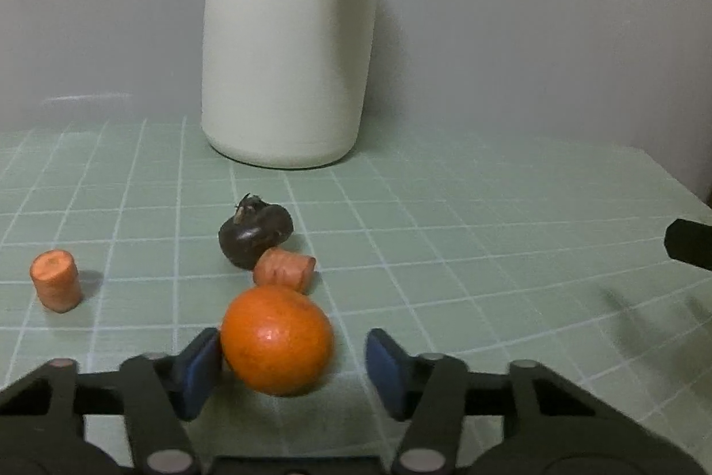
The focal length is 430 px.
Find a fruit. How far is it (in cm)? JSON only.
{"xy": [277, 338], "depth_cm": 13.7}
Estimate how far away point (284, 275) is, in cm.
19.2
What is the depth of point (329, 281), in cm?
21.4
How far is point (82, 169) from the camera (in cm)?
29.1
